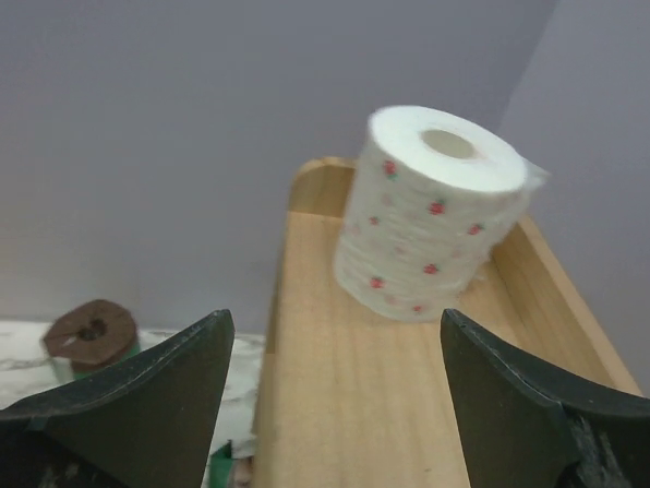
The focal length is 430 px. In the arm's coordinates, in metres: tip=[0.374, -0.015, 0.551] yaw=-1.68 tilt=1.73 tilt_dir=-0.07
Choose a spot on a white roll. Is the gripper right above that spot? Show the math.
White roll: at (442, 188)
Going straight down, the gripper lands at: (289, 463)
Gap right in the image ≈ 0.059 m
Gap up in the image ≈ 0.111 m
Image right, in the arm's axes = (cos(yaw), sin(yaw)) = (cos(-1.68), sin(-1.68)) = (-0.109, -0.994)
Image up, in the arm's axes = (-sin(yaw), cos(yaw)) = (0.994, -0.109)
Move = gap right · image right + gap up · image up = 0.059 · (-0.109, -0.994) + 0.111 · (0.994, -0.109) = (0.104, -0.071) m
New position = tip + move = (0.374, -0.015) + (0.104, -0.071) = (0.478, -0.086) m
Distance to move = √(0.104² + (-0.071)²) = 0.126 m
Lined up (within 0.02 m)? 0.126 ≥ 0.02, so no
